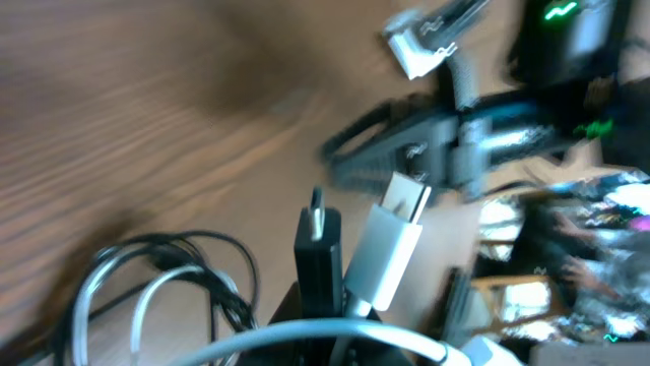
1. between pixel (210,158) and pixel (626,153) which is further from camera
Pixel (210,158)
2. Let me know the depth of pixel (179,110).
320 millimeters
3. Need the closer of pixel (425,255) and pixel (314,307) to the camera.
Pixel (314,307)
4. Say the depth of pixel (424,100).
246 millimeters
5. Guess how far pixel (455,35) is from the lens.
208 millimeters
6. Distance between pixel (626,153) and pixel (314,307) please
239 millimeters
